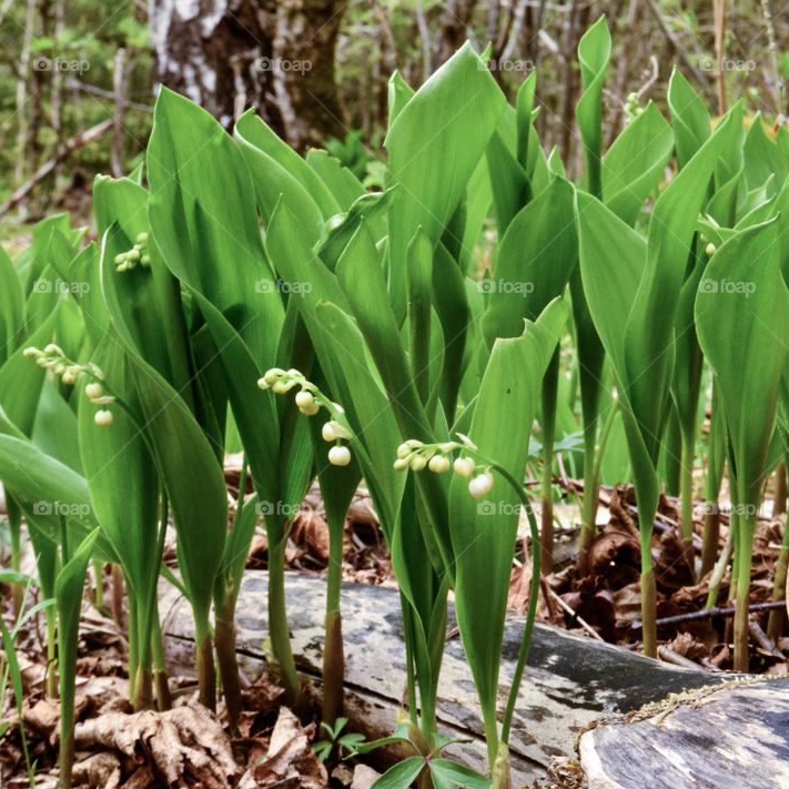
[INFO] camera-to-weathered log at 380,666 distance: 69.8 cm
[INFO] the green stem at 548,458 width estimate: 0.4 cm
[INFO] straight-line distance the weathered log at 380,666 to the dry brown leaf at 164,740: 9.8 cm
